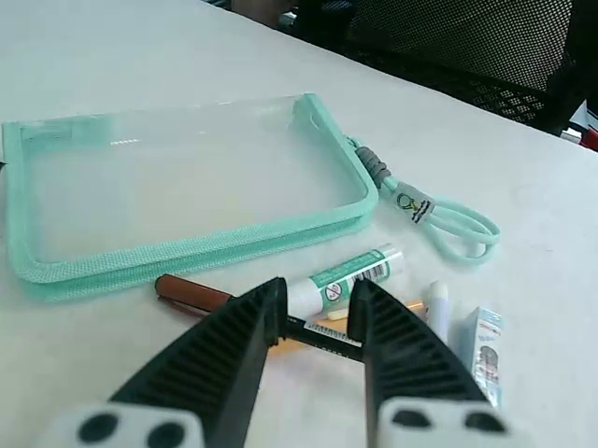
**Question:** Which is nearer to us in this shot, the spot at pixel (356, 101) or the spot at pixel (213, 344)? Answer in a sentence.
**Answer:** The spot at pixel (213, 344) is closer.

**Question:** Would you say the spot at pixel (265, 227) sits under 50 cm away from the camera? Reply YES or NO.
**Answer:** YES

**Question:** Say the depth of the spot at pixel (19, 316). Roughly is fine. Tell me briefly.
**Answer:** Around 20 cm.

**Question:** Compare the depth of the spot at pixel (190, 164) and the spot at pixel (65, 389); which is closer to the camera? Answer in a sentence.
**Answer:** The spot at pixel (65, 389) sits closer.

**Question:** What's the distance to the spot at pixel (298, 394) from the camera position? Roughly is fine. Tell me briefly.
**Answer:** Maybe 20 cm.

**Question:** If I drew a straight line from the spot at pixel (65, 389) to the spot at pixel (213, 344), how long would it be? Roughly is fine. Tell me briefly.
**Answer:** Estimated: 12 cm.

